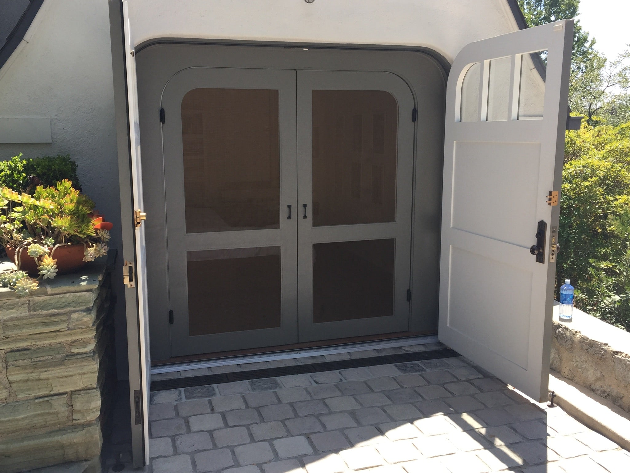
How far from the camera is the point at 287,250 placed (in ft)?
14.7

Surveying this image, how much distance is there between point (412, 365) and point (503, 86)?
2200 millimetres

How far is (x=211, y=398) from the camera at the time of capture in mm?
3811

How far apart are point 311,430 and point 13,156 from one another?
260 centimetres

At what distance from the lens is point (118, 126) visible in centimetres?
270

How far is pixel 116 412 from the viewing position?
143 inches

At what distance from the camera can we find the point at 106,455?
3.17 metres

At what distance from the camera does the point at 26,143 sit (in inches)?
147

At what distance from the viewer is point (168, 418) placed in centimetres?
355

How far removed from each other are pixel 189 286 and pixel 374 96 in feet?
6.76

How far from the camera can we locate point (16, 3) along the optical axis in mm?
4062

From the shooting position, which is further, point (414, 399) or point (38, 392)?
point (414, 399)

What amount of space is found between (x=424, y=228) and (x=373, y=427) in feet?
6.23

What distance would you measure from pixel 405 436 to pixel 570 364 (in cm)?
137

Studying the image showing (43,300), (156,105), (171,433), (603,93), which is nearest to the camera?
(43,300)

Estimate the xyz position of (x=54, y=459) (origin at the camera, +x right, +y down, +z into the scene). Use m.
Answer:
(-1.36, 1.17, 2.98)

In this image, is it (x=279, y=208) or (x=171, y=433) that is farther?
(x=279, y=208)

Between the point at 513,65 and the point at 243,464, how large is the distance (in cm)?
295

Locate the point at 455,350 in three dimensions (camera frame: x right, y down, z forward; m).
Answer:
(1.12, 0.91, 4.53)

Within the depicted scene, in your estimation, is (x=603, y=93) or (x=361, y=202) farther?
(x=603, y=93)

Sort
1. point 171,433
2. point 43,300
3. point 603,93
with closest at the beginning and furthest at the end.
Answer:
point 43,300
point 171,433
point 603,93

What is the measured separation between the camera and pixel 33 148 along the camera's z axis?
3.75 metres

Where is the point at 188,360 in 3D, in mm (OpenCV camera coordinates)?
(-968, 944, 4344)
